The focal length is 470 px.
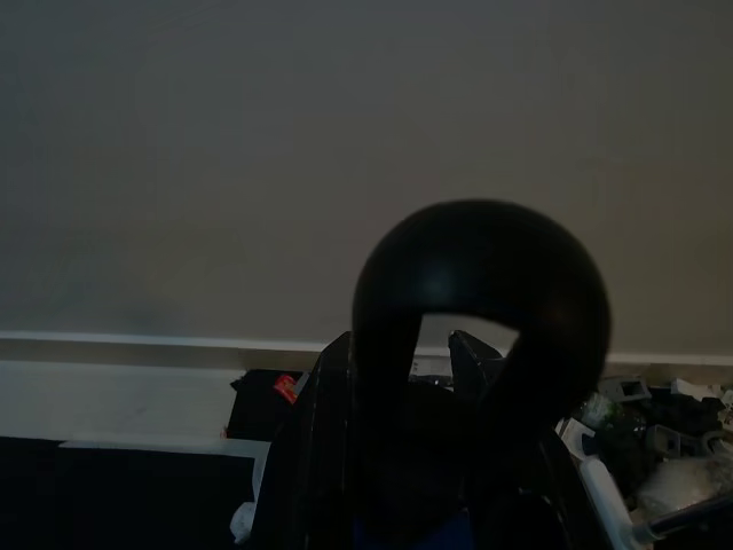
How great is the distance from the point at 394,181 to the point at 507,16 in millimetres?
188

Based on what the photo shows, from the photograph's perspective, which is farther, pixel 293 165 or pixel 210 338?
pixel 210 338

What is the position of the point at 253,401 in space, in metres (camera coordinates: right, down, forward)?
(-0.196, 0.209, 0.775)

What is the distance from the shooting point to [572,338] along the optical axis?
7.3cm

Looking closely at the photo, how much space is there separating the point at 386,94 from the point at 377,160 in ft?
0.240

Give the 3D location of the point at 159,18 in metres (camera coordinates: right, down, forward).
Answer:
(-0.176, -0.214, 0.384)

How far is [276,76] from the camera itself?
0.417 m

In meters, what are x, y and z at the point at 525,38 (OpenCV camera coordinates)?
(0.127, -0.196, 0.382)

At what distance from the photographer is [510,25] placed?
376 millimetres

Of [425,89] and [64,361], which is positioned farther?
[64,361]

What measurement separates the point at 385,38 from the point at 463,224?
14.66 inches

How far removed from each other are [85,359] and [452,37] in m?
0.785

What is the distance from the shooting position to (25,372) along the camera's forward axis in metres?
0.807

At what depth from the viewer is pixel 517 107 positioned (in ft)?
1.406

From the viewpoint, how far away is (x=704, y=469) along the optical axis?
66.9 centimetres

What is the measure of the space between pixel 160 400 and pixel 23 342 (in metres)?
0.253

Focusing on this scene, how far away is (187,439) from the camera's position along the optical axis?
73.6cm

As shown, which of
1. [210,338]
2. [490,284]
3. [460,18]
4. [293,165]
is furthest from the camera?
[210,338]

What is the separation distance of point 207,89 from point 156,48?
0.052 m

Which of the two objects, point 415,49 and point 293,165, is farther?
point 293,165

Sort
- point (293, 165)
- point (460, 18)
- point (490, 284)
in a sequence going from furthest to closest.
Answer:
point (293, 165)
point (460, 18)
point (490, 284)

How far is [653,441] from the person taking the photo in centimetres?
70.8

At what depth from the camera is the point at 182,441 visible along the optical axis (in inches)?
28.89
